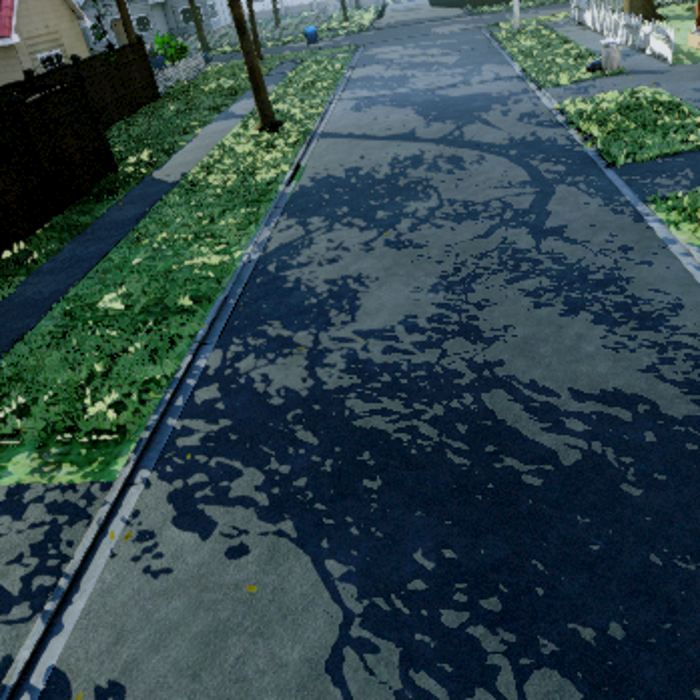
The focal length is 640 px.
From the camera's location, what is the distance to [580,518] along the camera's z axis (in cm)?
526

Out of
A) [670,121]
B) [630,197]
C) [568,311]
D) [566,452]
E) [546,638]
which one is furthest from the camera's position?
[670,121]

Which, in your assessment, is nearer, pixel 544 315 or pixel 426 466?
pixel 426 466

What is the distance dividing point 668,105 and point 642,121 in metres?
1.64

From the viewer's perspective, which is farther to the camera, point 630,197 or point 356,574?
point 630,197

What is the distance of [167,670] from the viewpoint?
15.6 feet

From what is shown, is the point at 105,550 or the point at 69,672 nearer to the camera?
the point at 69,672

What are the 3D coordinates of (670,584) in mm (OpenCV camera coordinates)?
(2376, 1730, 4587)

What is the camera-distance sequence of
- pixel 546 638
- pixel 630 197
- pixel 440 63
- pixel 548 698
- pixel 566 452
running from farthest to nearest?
pixel 440 63, pixel 630 197, pixel 566 452, pixel 546 638, pixel 548 698

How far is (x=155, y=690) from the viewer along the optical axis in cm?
465

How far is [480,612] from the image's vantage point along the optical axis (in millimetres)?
4677

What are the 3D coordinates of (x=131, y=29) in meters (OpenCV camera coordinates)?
(-9.71, -14.40, 29.56)

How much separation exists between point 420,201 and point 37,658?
32.8ft

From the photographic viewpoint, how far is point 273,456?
6.68 metres

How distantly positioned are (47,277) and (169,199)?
411cm

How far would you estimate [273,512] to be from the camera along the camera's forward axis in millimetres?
5975

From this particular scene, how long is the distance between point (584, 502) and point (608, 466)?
1.72ft

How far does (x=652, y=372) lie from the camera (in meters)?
6.78

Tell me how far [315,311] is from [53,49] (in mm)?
25585

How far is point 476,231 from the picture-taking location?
10891 millimetres

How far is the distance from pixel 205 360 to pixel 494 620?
538 centimetres

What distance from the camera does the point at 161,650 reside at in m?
4.92

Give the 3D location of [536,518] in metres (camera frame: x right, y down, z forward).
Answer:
(1.59, 1.43, 5.34)
